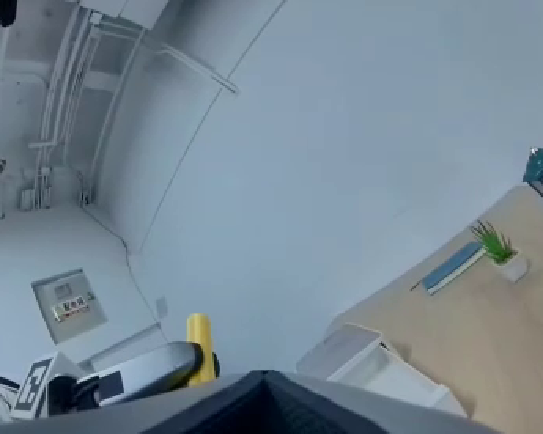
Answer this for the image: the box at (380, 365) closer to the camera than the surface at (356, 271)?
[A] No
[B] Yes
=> [B]
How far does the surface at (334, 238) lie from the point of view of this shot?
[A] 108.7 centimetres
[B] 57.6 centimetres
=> [A]
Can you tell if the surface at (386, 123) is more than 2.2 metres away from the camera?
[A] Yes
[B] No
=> [B]
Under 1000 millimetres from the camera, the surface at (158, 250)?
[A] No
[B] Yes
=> [A]
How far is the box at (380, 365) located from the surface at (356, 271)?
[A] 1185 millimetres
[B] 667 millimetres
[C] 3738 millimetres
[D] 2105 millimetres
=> [B]
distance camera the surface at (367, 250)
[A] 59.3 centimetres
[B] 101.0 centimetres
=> [B]
